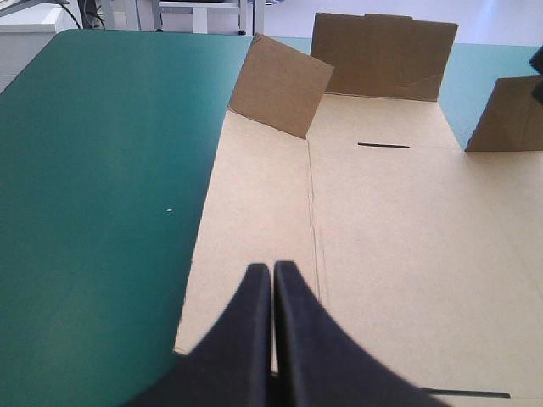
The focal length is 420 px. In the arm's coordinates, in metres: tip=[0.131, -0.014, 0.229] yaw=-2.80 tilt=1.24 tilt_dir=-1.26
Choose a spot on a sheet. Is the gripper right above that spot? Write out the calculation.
Sheet: at (382, 229)
Spot straight below the gripper: below the image
Error right in the image ≈ 0.119 m
Error up in the image ≈ 0.194 m
Image right, in the arm's axes = (cos(yaw), sin(yaw)) = (cos(-2.80), sin(-2.80)) = (-0.942, -0.335)
Image up, in the arm's axes = (-sin(yaw), cos(yaw)) = (0.335, -0.942)
Move = error right × image right + error up × image up = 0.119 × (-0.942, -0.335) + 0.194 × (0.335, -0.942) = (-0.047, -0.223) m
Goal = tip + move = (0.131, -0.014) + (-0.047, -0.223) = (0.084, -0.237) m
Distance to move = √((-0.047)² + (-0.223)²) = 0.228 m
Lined up (within 0.02 m)? 0.228 ≥ 0.02, so no
